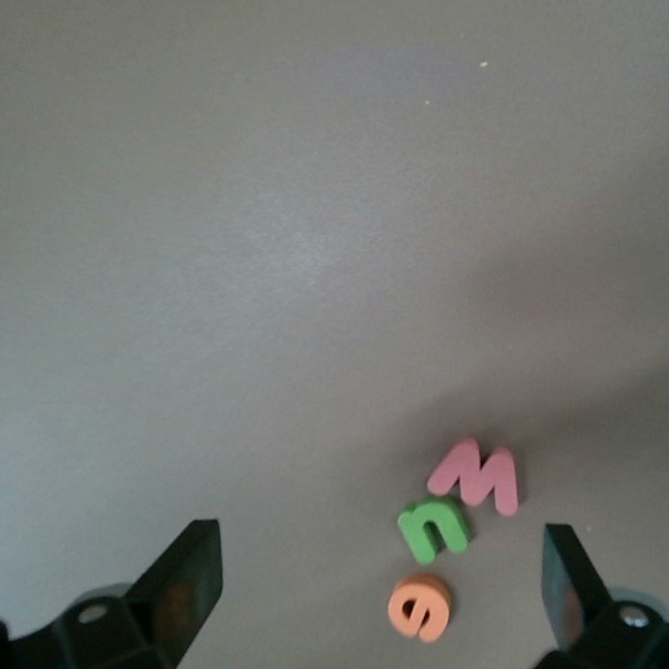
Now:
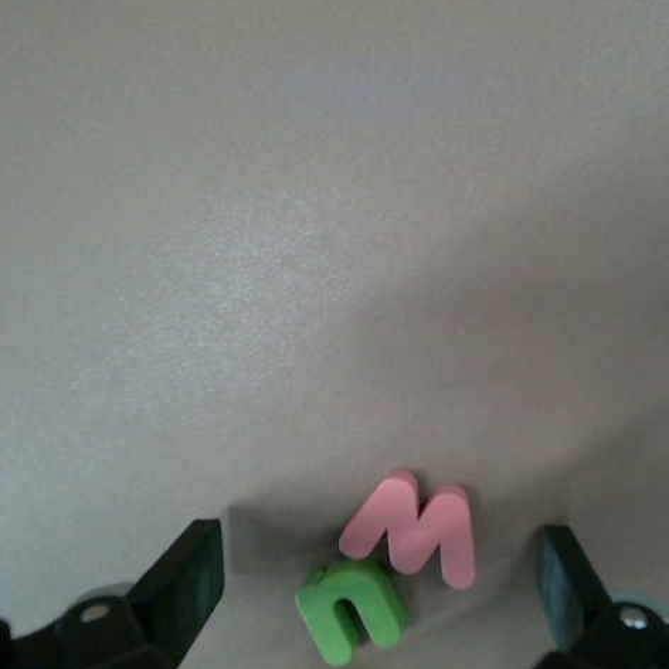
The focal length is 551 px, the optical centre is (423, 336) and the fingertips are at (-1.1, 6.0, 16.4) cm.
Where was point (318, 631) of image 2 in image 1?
[412, 541]
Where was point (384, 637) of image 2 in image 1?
[457, 546]
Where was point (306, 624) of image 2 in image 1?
[405, 536]
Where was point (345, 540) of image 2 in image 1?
[431, 482]
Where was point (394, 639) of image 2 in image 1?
[463, 548]
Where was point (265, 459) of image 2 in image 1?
[362, 411]
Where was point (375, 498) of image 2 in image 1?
[452, 455]
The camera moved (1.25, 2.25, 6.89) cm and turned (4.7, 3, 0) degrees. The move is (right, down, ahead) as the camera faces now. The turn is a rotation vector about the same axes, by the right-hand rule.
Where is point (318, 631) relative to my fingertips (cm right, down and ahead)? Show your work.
In image 1: (412, 541)
Lens distortion: small
Without the rotation = (412, 541) rotated by (-4.7, -3, 0) degrees = (382, 595)
Disparity in x = 382 - 318 = 64 px
Pixels from centre = 382 - 423 = -41 px
Depth = (focal length * move right - pixels from centre * move ahead) / disparity = (551 * 1.25 - (-41) * 6.89) / 64 = (688.75 - (-282.49)) / 64 = 971.24 / 64 = 15.2 cm
Right of the camera = (x - centre x) * depth / focal length = (318 - 423) * 15.2 / 551 = -2.9 cm
Down from the camera = (y - centre y) * depth / focal length = (631 - 336) * 15.2 / 551 = 8.1 cm
Offset = (right, down, depth) - fingertips = (-2.9, 8.1, 15.2) - (-1.1, 6.0, 16.4) = (-1.8, 2.1, -1.2) cm
If I closed now, would that point be between the fingertips? no
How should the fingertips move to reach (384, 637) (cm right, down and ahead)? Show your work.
In image 1: (457, 546)
Lens distortion: small
Without the rotation = (457, 546) rotated by (-4.7, -3, 0) degrees = (429, 599)
Disparity in x = 429 - 384 = 45 px
Pixels from centre = 429 - 423 = 6 px
Depth = (focal length * move right - pixels from centre * move ahead) / disparity = (551 * 1.25 - 6 * 6.89) / 45 = (688.75 - 41.34) / 45 = 647.41 / 45 = 14.4 cm
Right of the camera = (x - centre x) * depth / focal length = (384 - 423) * 14.4 / 551 = -1.0 cm
Down from the camera = (y - centre y) * depth / focal length = (637 - 336) * 14.4 / 551 = 7.9 cm
Offset = (right, down, depth) - fingertips = (-1.0, 7.9, 14.4) - (-1.1, 6.0, 16.4) = (0.1, 1.9, -2.0) cm
If I closed now, would that point be between the fingertips? maybe
